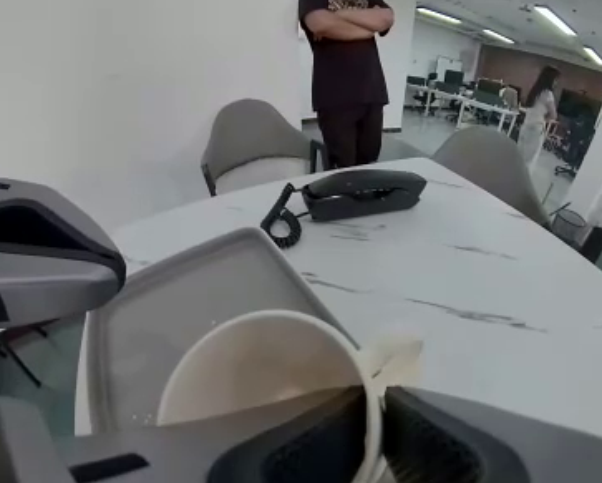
How far away does the cup @ column 251, row 367 sit from the point where this was shot?
about 0.117 m
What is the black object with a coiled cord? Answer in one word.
Telephone
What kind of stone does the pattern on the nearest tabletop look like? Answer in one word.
Marble
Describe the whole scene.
A gripper is holding a pale cup over a grey tray on a white table with dark streaks, and a black corded phone sits nearby. Grey chairs stand around the table, and a person in dark clothes stands behind it with arms crossed. In the background, another person stands in an open office with desks and chairs.
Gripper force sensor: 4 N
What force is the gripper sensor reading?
4 N
